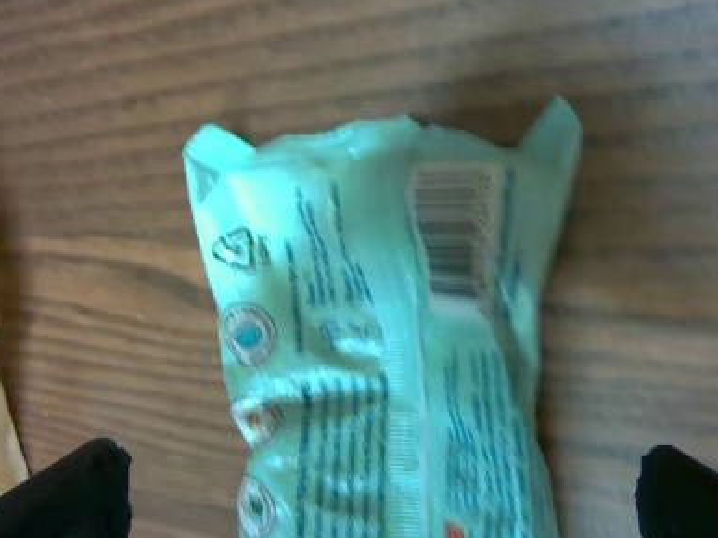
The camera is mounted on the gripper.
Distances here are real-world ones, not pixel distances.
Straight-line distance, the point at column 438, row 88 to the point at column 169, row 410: eleven centimetres.
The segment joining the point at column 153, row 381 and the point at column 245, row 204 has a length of seven centimetres.
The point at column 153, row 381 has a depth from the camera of seventeen centimetres.
